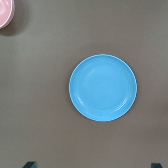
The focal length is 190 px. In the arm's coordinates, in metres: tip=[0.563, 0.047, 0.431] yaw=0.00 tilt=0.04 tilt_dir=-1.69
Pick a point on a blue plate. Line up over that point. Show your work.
Blue plate: at (103, 87)
Going straight down, the gripper lands at: (104, 95)
Gap right in the picture ≈ -0.003 m
Gap up in the picture ≈ 0.023 m
Picture right, in the arm's axes = (cos(yaw), sin(yaw)) = (cos(0.00), sin(0.00)) = (1.000, 0.000)
Picture up, in the arm's axes = (-sin(yaw), cos(yaw)) = (0.000, 1.000)
Move = gap right × picture right + gap up × picture up = -0.003 × (1.000, 0.000) + 0.023 × (0.000, 1.000) = (-0.003, 0.023) m
Goal = tip + move = (0.563, 0.047) + (-0.003, 0.023) = (0.560, 0.070) m
Distance to move = √((-0.003)² + 0.023²) = 0.023 m
Already lined up (within 0.02 m)? 0.023 ≥ 0.02, so no
